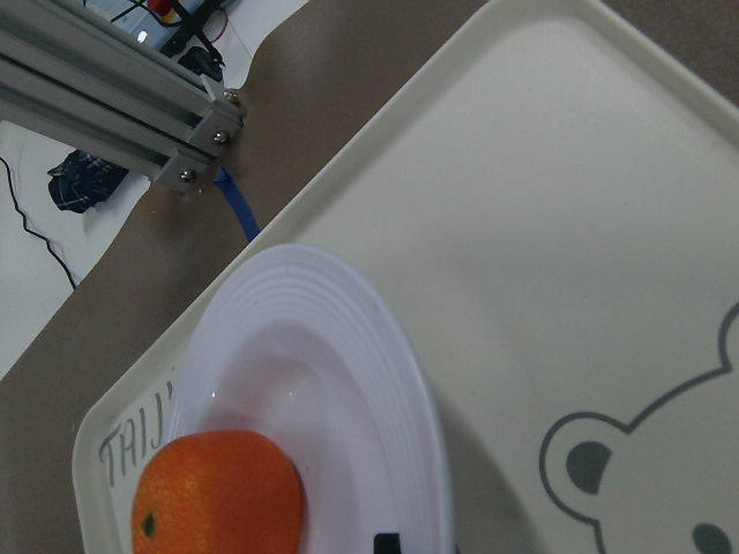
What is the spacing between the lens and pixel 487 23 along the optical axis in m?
0.232

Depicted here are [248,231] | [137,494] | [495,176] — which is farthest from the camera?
[248,231]

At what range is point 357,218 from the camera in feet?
0.848

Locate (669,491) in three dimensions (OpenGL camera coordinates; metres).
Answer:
(0.092, -0.067, -0.164)

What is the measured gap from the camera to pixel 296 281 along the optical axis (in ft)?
0.616

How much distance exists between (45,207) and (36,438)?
42.2 cm

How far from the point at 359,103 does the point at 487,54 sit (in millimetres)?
70

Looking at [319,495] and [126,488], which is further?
[126,488]

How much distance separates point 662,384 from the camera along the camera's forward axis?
172 mm

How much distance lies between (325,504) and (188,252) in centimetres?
18.6

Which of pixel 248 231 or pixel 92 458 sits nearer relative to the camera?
pixel 248 231

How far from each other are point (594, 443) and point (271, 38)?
0.914ft

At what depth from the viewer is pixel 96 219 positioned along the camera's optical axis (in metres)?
0.620

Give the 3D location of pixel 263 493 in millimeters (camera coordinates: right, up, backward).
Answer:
(-40, -82, -201)

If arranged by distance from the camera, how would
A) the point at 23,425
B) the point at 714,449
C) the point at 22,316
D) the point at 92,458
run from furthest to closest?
the point at 22,316, the point at 23,425, the point at 92,458, the point at 714,449

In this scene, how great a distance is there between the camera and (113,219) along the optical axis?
598 mm

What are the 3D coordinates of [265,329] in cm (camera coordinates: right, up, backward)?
(-4.1, -2.1, -20.7)

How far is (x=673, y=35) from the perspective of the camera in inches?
7.65

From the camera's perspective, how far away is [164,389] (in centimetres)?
31.3

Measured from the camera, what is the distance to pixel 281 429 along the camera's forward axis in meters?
0.225

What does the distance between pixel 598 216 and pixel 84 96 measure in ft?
0.817

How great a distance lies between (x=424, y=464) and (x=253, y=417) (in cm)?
12.6

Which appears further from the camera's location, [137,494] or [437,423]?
[137,494]
